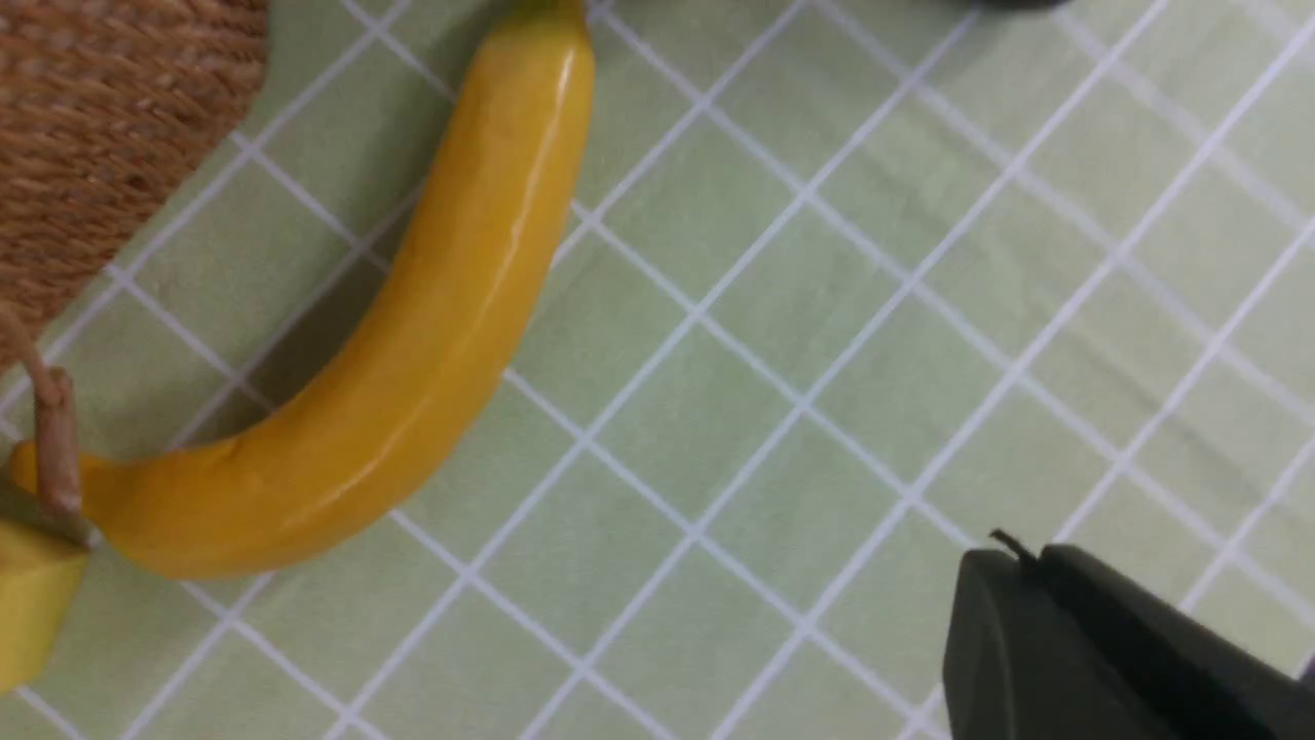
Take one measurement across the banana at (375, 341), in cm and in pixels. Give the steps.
Physical size ≈ 14.4 cm
Edges: (155, 572), (590, 117)
Apparent size = √((590 - 155)² + (572 - 117)²) = 629 px
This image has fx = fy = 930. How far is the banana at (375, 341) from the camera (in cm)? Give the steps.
Distance = focal length × physical size / apparent size = 930 × 14.4 / 629 = 21.3 cm
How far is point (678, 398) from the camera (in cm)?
25.1
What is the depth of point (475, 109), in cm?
21.7
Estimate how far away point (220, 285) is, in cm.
24.5
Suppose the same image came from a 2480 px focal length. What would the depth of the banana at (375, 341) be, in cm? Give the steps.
Distance = focal length × physical size / apparent size = 2480 × 14.4 / 629 = 56.8 cm
